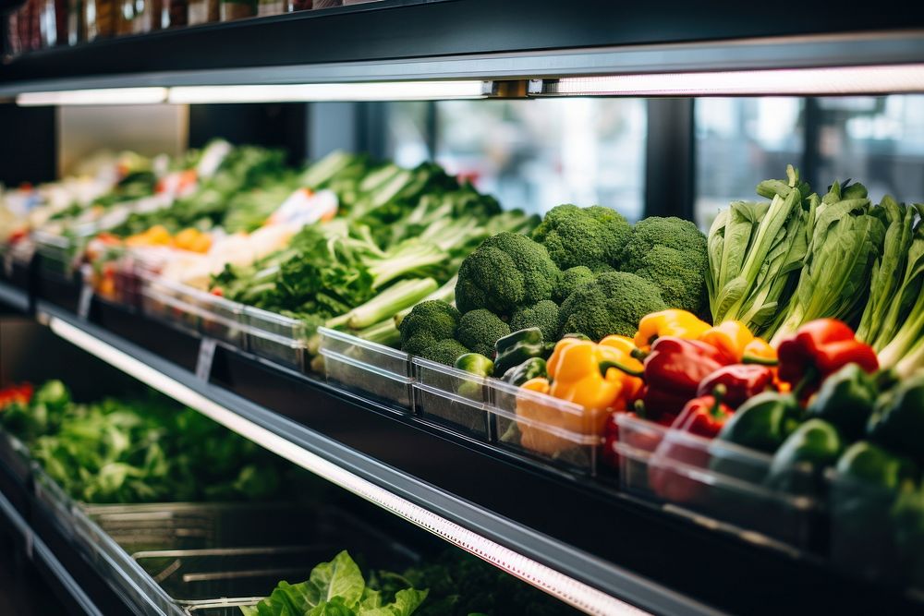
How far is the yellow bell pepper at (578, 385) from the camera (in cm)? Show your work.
Edge pixels: (624, 339), (527, 448)
True size ≈ 21.2 cm
Size in the image = sqrt((624 - 527)^2 + (448 - 339)^2) = 146 px
Focal length ≈ 1010 px
Distance = focal length * true size / size in the image = 1010 * 21.2 / 146 = 146.7 cm
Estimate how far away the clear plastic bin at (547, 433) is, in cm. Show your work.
Edge pixels: (492, 411), (600, 446)
True size ≈ 15.9 cm
Size in the image = sqrt((600 - 492)^2 + (446 - 411)^2) = 114 px
Distance = focal length * true size / size in the image = 1010 * 15.9 / 114 = 140.9 cm
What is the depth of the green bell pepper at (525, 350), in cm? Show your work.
Edge pixels: (493, 366), (553, 343)
True size ≈ 10.9 cm
Size in the image = sqrt((553 - 493)^2 + (366 - 343)^2) = 64 px
Distance = focal length * true size / size in the image = 1010 * 10.9 / 64 = 172.0 cm
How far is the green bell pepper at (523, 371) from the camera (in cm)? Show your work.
Edge pixels: (501, 379), (546, 362)
True size ≈ 7.7 cm
Size in the image = sqrt((546 - 501)^2 + (379 - 362)^2) = 48 px
Distance = focal length * true size / size in the image = 1010 * 7.7 / 48 = 162.0 cm
